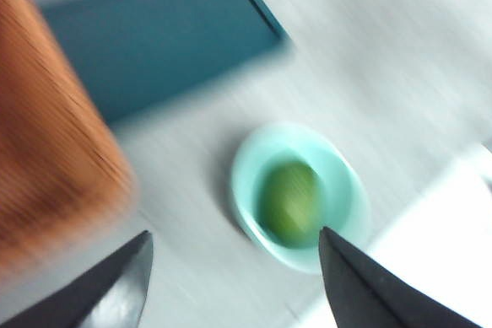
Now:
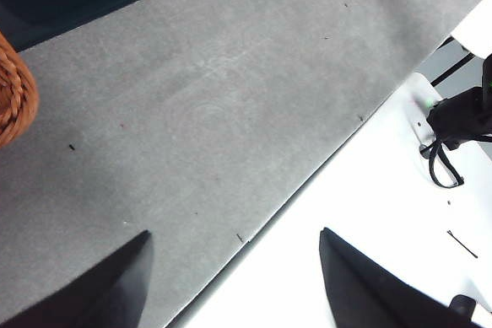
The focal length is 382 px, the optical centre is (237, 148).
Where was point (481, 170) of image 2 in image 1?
out of view
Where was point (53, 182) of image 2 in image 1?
hidden
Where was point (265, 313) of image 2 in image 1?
out of view
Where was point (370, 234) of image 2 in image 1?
hidden
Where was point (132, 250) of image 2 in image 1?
on the gripper
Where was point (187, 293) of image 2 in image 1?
out of view
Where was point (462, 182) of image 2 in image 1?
out of view
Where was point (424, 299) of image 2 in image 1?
on the gripper
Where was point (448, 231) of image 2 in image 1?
out of view
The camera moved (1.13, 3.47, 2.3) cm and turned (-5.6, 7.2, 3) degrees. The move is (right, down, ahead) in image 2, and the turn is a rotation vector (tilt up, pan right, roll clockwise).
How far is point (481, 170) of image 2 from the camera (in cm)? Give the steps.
Same point in image 1: out of view, so can't triangulate
Depth ≈ 53.3 cm
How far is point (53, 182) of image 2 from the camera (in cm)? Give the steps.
Same point in image 1: hidden, so can't triangulate
Depth ≈ 28.6 cm
